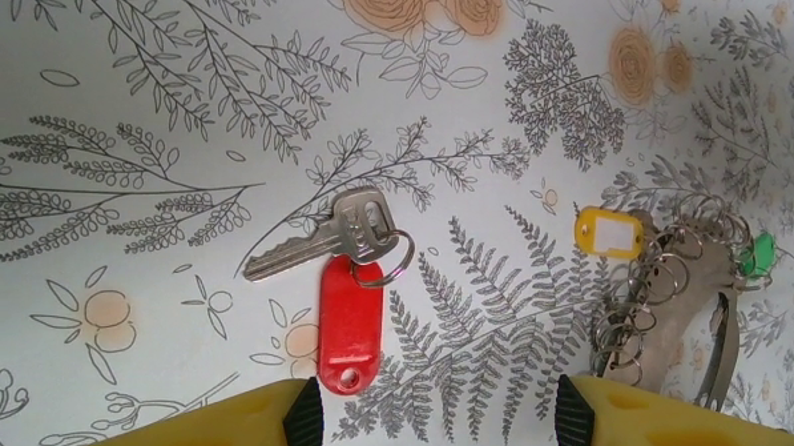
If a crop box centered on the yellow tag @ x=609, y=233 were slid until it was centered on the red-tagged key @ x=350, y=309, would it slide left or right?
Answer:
Left
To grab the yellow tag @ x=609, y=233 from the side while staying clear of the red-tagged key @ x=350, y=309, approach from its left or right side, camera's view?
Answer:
Right
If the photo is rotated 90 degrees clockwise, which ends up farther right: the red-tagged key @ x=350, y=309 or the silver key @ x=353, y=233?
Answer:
The silver key
